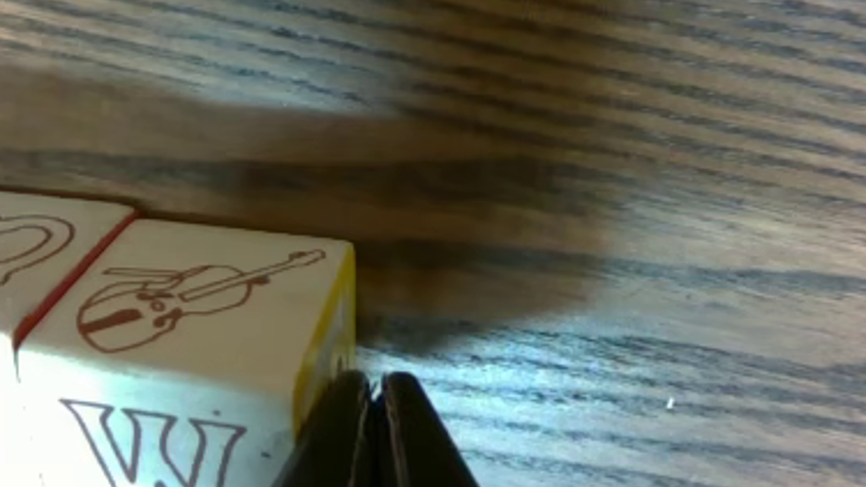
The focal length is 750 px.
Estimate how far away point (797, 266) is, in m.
0.088
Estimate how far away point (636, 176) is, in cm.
8.8
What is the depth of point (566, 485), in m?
0.108
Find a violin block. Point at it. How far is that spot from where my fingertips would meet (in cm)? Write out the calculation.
Where the fingertips would meet: pixel (365, 412), depth ~ 9.5 cm
Violin block: pixel (185, 351), depth ~ 7.8 cm
Ahead = object depth - fingertip depth = 7.8 - 9.5 = -1.7 cm
Right of the fingertips ~ -1.9 cm
Down from the fingertips ~ -1.3 cm
Straight-line distance = sqrt(ahead**2 + right**2 + down**2) = sqrt((-1.7)**2 + (-1.9)**2 + (-1.3)**2) = 2.9 cm
